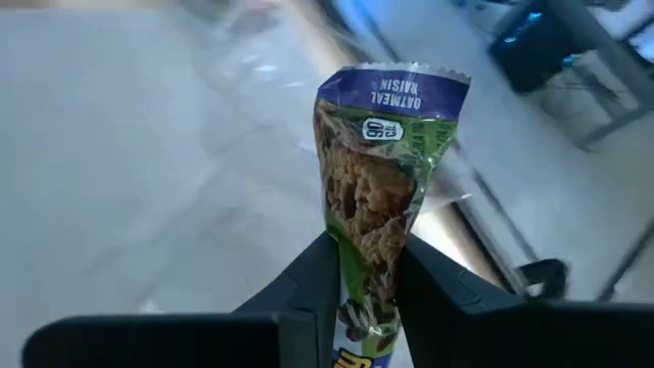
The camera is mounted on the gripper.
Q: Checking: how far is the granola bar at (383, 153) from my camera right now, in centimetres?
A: 8.0 centimetres or so.
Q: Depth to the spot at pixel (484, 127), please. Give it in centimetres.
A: 210.7 centimetres from the camera.
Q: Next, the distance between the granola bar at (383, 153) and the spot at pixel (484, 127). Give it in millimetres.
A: Looks like 2271 millimetres.
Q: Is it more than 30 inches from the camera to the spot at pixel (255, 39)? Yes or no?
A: no
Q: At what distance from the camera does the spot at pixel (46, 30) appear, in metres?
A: It's 0.307 metres away.
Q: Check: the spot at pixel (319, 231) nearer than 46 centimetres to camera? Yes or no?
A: yes
